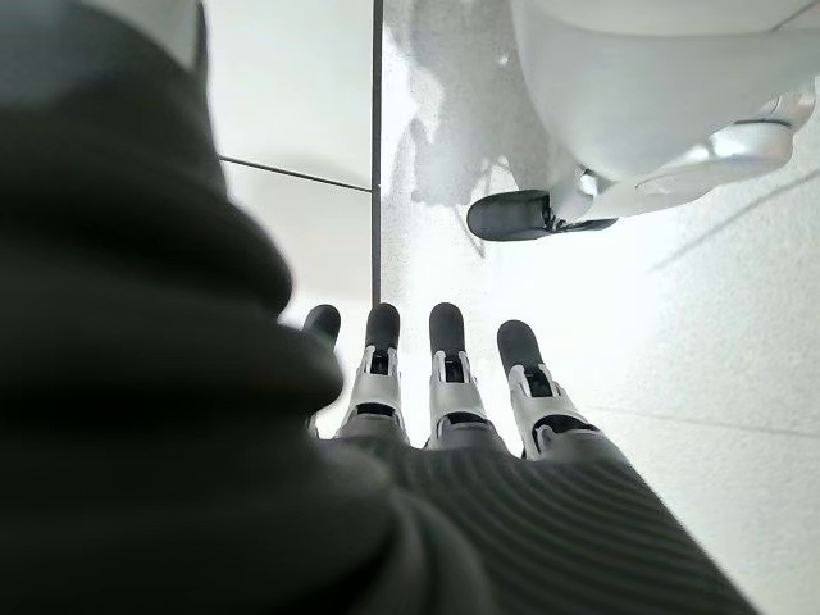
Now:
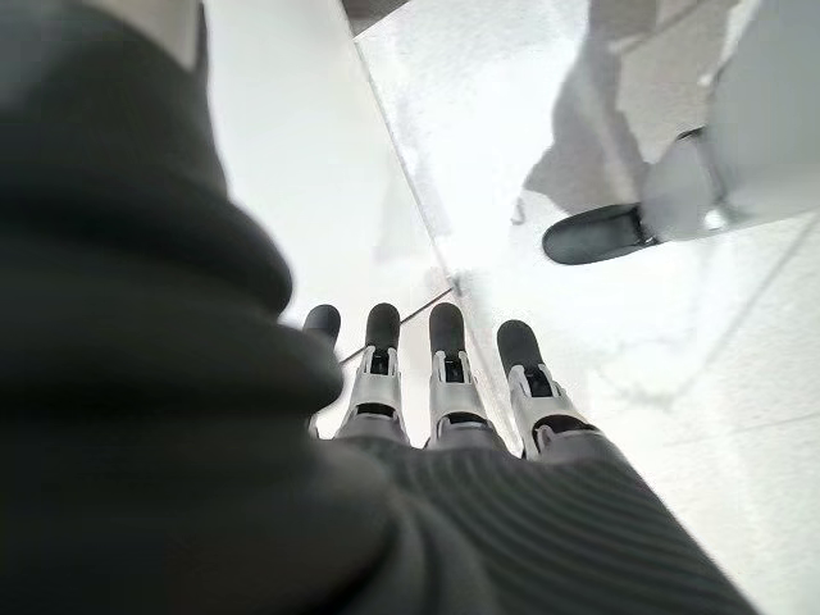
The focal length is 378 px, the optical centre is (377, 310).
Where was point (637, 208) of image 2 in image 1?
[549, 194]
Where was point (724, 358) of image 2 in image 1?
[563, 354]
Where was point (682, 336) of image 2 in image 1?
[539, 325]
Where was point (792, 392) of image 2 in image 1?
[601, 400]
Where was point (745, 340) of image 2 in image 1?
[584, 345]
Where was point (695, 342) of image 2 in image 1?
[546, 334]
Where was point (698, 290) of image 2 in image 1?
[568, 291]
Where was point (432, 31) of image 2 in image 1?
out of view
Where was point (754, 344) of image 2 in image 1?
[589, 351]
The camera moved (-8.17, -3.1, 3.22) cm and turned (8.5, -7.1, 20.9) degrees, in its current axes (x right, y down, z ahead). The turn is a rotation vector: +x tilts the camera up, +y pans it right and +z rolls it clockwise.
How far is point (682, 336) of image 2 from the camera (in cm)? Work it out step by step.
Match in image 1: (539, 325)
Lens distortion: small
With the camera's turn undone = (539, 325) rotated by (-8.5, 7.1, -20.9) degrees = (603, 311)
Parallax in x = 603 - 682 = -79 px
Pixels from centre = 603 - 377 = 226 px
Depth = (focal length * move right - pixels from centre * move ahead) / parallax = (378 * (-8.17) - 226 * 3.22) / (-79) = (-3088.26 - 727.72) / (-79) = -3815.98 / (-79) = 48.3 cm
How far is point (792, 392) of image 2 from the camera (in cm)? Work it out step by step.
Match in image 1: (601, 400)
Lens distortion: too large to triangulate
Depth ~ 44.1 cm
